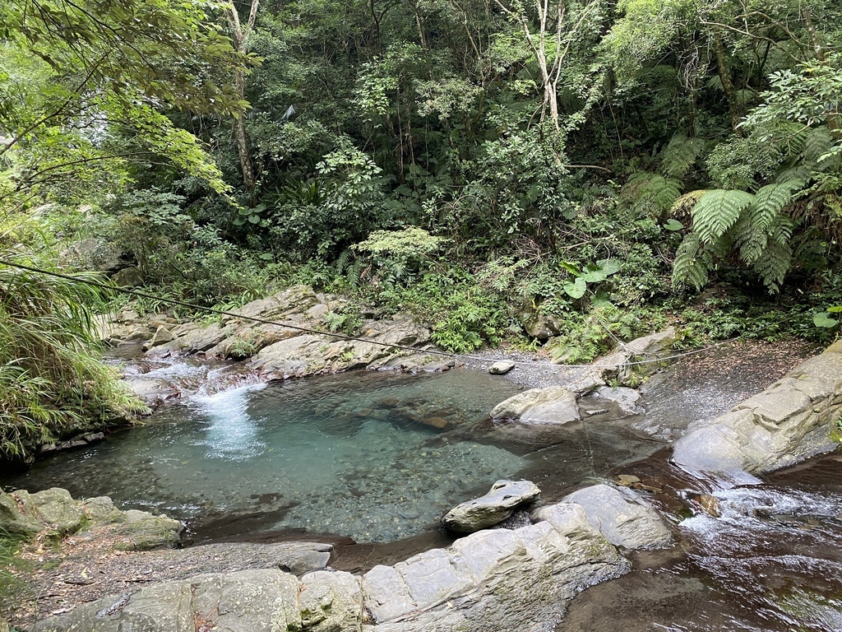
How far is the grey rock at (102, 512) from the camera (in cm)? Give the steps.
Endpoints: (87, 519), (119, 509)
True size ≈ 27.0 cm
Size in the image = √((119 − 87)² + (519 − 509)²) = 34 px
Focal length ≈ 430 px
Depth = focal length × true size ÷ size in the image = 430 × 27.0 ÷ 34 = 341.5 cm
